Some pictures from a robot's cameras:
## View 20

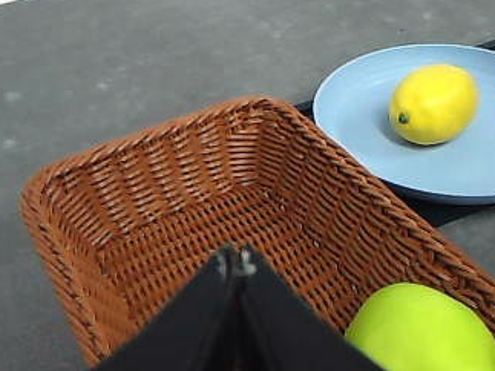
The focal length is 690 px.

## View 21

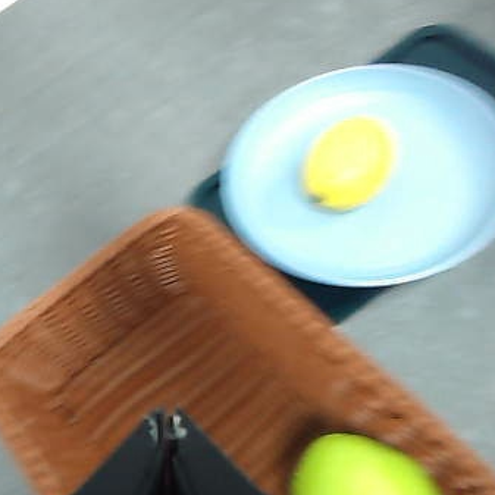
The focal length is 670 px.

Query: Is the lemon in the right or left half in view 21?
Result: right
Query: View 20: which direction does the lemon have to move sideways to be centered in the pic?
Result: left
